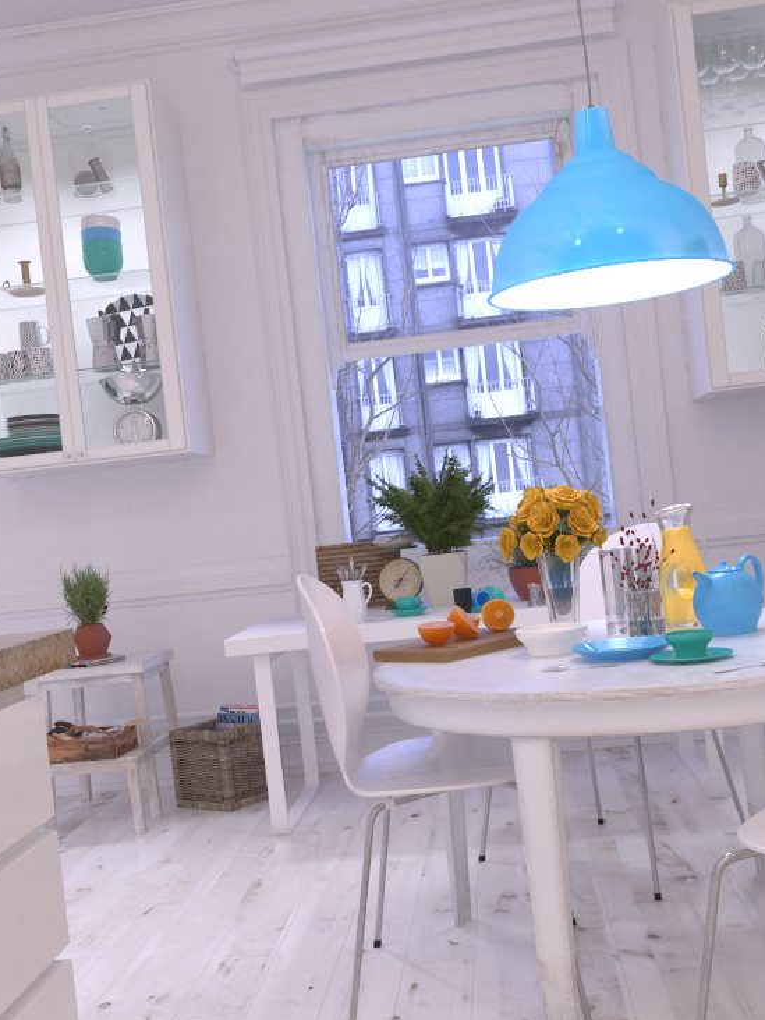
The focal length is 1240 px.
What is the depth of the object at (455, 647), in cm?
272.2
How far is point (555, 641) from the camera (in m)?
2.475
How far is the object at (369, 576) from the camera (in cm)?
438.7
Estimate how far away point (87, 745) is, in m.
4.044
